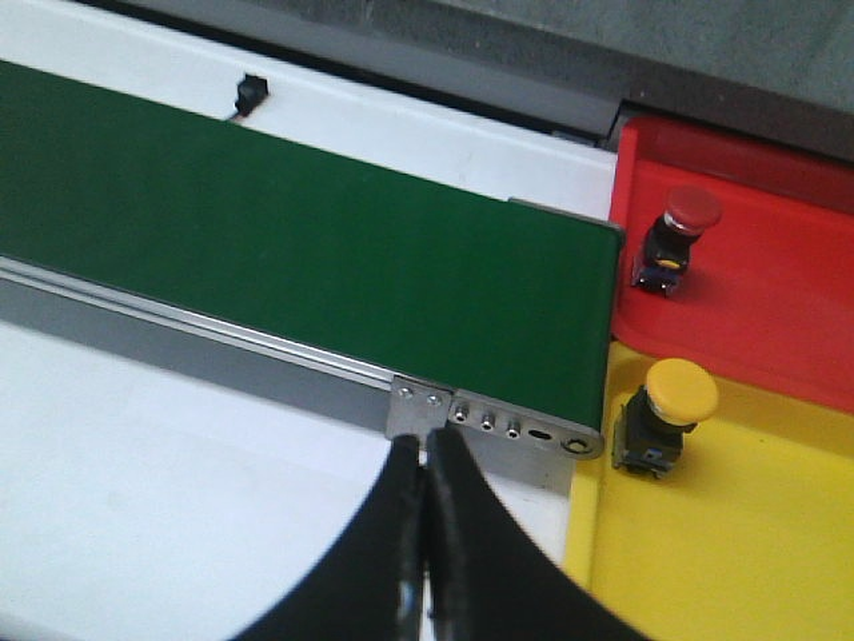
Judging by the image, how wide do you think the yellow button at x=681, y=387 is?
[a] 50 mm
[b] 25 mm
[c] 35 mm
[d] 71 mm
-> [c]
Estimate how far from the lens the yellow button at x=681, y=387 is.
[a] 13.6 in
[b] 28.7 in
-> [a]
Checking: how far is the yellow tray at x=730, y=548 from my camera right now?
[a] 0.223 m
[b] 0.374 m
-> [b]
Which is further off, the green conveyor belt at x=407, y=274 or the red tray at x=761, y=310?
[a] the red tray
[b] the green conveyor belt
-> [a]
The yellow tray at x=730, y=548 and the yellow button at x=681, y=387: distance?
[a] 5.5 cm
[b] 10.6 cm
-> [b]
